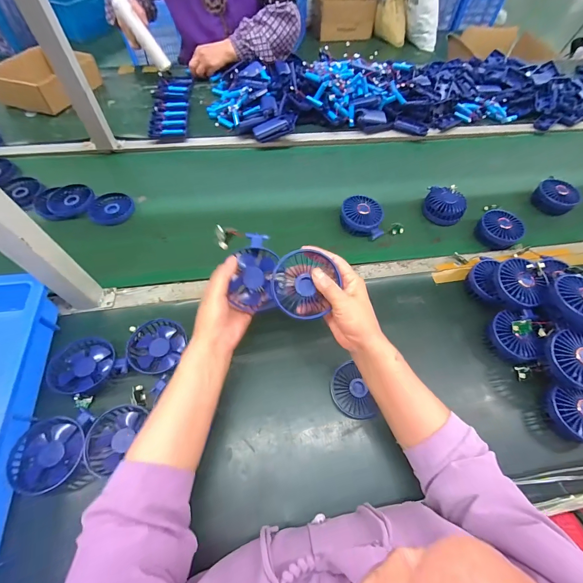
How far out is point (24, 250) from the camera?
1.315 feet

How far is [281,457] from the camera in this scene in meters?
0.437

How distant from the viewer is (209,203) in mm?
735

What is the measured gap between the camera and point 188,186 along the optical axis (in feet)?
2.347

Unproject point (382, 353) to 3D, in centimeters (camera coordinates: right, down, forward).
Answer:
(11.2, 7.5, 36.8)

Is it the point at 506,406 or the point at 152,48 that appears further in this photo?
the point at 152,48

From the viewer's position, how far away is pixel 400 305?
56.6 centimetres

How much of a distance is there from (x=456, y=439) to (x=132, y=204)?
713 millimetres

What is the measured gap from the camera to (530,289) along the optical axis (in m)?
0.487

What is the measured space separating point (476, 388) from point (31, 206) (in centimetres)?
89.5

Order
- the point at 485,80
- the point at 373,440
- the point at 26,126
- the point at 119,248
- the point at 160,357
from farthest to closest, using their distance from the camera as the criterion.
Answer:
the point at 485,80 → the point at 26,126 → the point at 119,248 → the point at 160,357 → the point at 373,440

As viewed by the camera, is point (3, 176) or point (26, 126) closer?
point (3, 176)

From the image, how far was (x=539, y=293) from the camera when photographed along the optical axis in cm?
48.1

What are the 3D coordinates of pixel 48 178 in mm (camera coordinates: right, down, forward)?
(-519, -242, 679)

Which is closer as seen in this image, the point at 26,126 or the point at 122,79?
the point at 26,126

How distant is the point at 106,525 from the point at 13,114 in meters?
0.983

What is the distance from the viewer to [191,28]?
909mm

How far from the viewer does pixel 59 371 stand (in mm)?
469

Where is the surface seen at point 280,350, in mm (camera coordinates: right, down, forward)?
(-16, 94, 486)

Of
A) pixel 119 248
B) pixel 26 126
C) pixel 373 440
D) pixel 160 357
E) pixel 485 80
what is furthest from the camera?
pixel 485 80

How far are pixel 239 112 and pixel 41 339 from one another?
0.670 m

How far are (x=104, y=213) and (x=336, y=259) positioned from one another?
51.8 cm

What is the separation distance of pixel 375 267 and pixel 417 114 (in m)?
0.514
